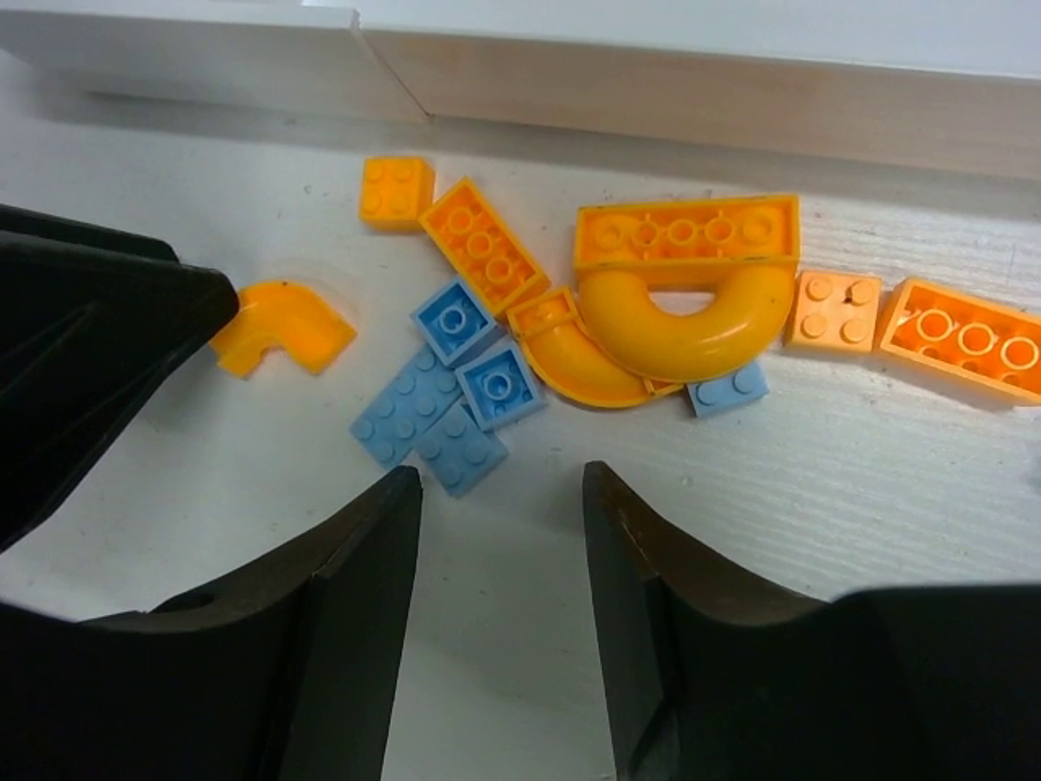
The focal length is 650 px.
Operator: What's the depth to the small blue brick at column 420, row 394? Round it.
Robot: Somewhere near 0.16 m.
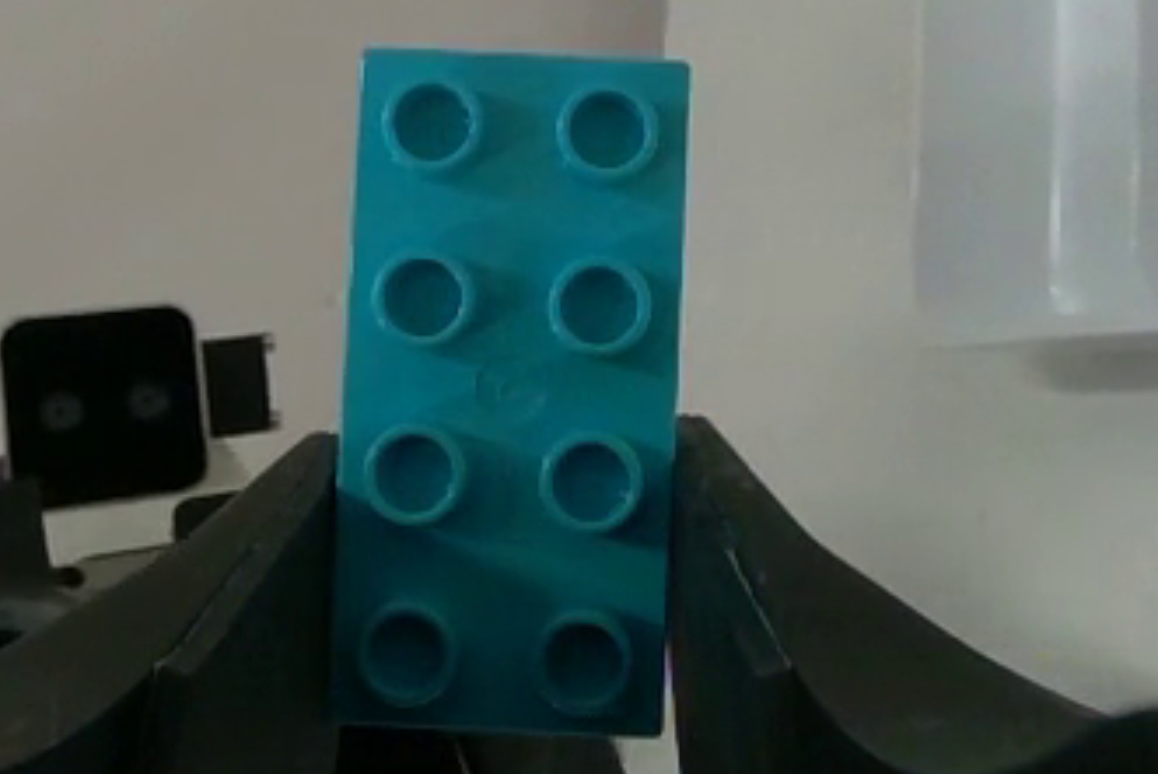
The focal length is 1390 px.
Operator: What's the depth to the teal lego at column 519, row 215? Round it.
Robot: Somewhere near 0.13 m.
